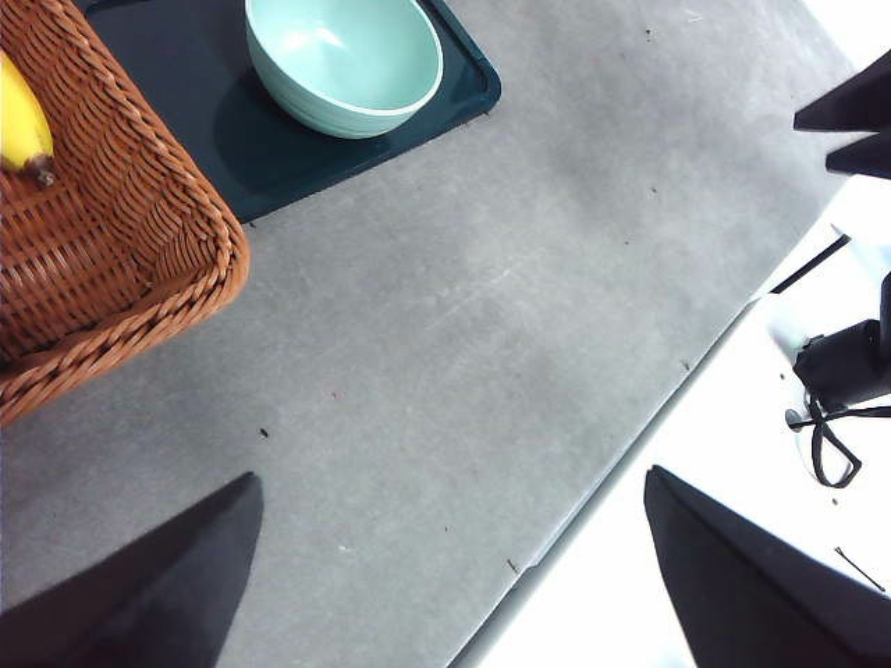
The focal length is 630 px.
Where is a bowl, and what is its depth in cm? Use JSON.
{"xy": [351, 66], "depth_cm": 43.9}
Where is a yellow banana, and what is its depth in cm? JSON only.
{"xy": [25, 139], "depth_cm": 27.9}
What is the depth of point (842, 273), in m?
0.637
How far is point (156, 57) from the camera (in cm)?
37.5
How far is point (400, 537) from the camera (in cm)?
34.0
